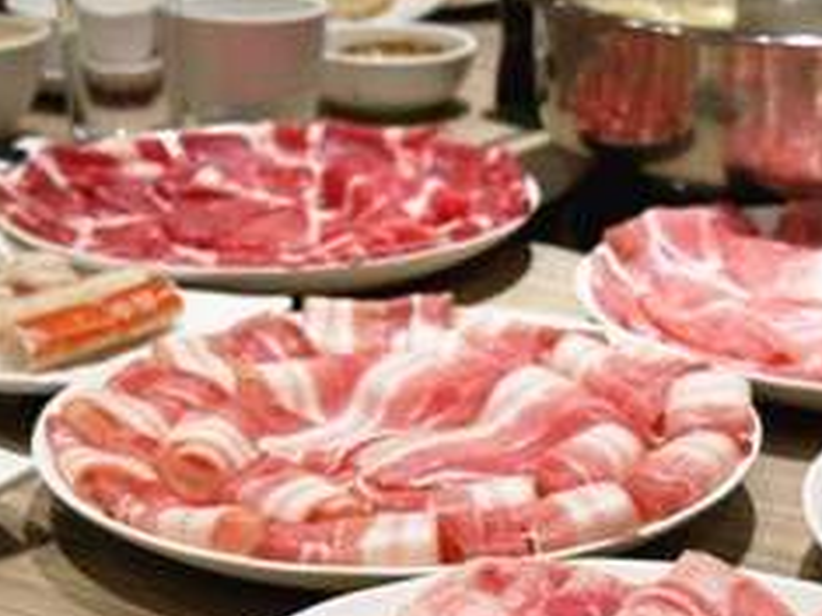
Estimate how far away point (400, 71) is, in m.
1.323
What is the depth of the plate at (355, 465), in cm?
81.0
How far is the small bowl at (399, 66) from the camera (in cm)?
134.1
